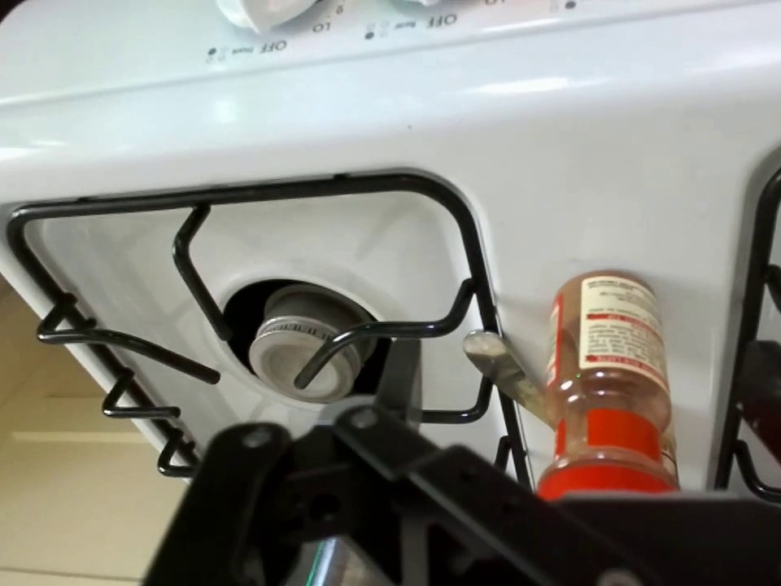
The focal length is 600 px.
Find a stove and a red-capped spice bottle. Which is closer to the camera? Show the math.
Stove: pixel (409, 155), depth ≈ 21.9 cm
Red-capped spice bottle: pixel (608, 401), depth ≈ 19.3 cm
Depths: 19.3 < 21.9
Closer: red-capped spice bottle
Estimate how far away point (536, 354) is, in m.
0.28
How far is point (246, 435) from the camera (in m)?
0.11
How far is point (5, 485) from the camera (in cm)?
117.7
